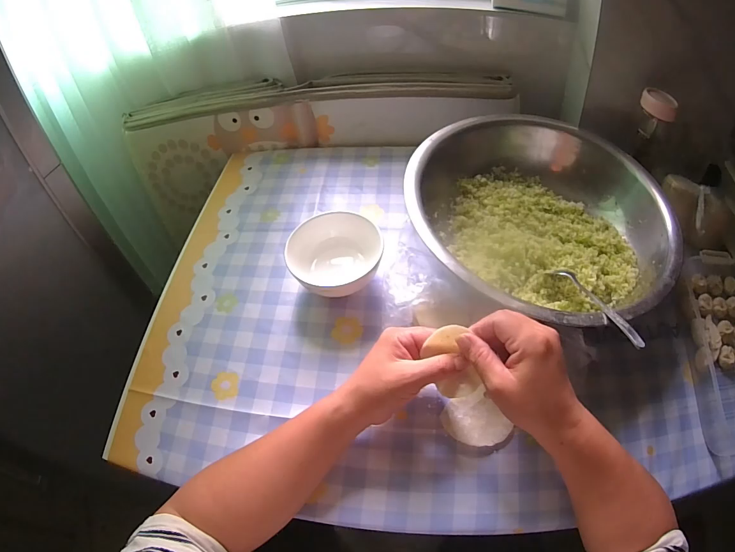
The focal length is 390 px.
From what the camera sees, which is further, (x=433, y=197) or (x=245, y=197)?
(x=245, y=197)

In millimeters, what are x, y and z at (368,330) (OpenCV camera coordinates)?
(1, 61, 440)

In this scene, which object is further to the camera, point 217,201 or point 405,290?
point 217,201

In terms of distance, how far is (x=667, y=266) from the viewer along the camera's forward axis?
353 mm

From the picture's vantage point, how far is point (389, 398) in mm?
311

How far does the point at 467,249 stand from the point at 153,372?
42.2 cm

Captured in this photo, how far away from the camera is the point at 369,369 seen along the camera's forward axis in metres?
0.33

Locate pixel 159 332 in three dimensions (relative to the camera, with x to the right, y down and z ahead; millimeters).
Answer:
(-265, 75, 448)

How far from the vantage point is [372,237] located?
0.47 meters

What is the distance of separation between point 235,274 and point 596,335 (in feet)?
1.53

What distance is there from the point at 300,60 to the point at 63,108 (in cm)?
58.9

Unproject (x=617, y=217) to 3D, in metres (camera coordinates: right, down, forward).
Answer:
(0.367, -0.080, 0.484)

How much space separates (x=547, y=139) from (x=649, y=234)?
0.622ft

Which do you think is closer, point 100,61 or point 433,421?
point 433,421

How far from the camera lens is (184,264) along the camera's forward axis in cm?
51.9

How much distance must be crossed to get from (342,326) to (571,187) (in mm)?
394

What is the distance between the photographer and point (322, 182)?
1.991ft

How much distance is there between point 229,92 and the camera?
0.63 metres

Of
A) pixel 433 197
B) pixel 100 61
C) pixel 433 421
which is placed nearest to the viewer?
pixel 433 421

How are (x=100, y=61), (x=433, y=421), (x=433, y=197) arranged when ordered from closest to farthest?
1. (x=433, y=421)
2. (x=433, y=197)
3. (x=100, y=61)

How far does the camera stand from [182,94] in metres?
0.65

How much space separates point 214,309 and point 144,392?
140 millimetres

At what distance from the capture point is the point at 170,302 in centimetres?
47.7
